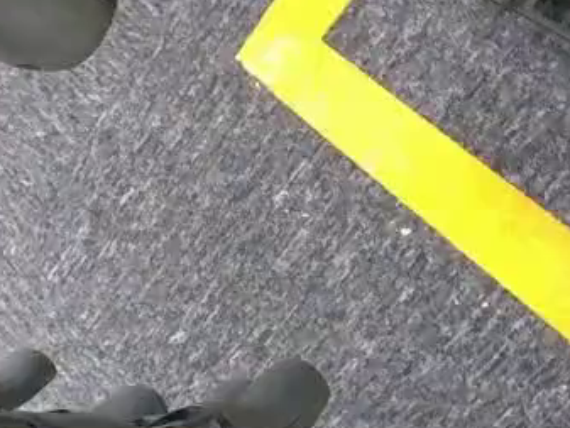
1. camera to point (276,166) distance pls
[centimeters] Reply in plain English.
The z-distance from the camera to point (276,166) is 69.3 centimeters.
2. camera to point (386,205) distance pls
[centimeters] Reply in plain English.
The z-distance from the camera to point (386,205) is 65.4 centimeters.
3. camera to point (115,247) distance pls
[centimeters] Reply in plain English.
The z-distance from the camera to point (115,247) is 77.3 centimeters.
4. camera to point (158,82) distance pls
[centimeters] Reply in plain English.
The z-distance from the camera to point (158,82) is 74.3 centimeters.
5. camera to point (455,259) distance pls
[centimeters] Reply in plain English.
The z-distance from the camera to point (455,259) is 63.2 centimeters.
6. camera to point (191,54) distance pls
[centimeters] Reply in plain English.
The z-distance from the camera to point (191,54) is 72.6 centimeters.
